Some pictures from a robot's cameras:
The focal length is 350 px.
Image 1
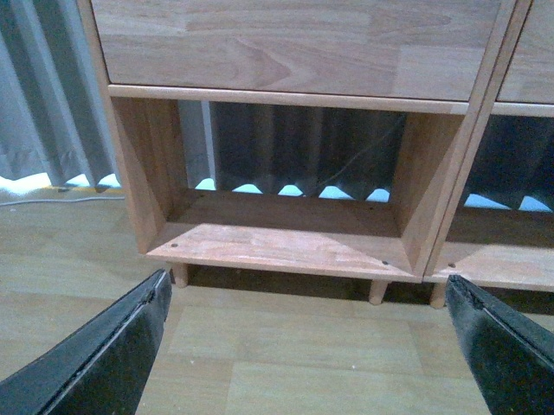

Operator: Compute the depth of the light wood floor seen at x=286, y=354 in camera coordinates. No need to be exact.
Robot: 71 cm
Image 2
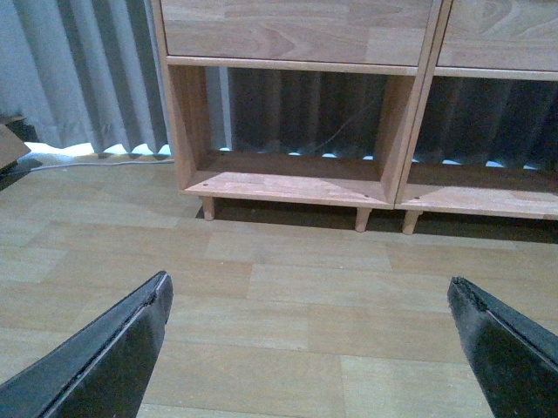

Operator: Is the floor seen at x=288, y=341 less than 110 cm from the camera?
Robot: yep
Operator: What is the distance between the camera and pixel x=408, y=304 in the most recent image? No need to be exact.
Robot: 82 cm
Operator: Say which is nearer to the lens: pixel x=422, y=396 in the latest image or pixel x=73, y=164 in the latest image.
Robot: pixel x=422, y=396 in the latest image
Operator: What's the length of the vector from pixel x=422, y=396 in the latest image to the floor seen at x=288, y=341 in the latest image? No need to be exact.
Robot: 27 cm
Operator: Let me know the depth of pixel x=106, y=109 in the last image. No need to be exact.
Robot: 131 cm
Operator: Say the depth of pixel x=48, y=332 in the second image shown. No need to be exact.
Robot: 73 cm
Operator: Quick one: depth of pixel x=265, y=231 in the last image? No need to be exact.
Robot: 105 cm
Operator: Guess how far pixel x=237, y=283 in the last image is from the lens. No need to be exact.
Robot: 87 cm
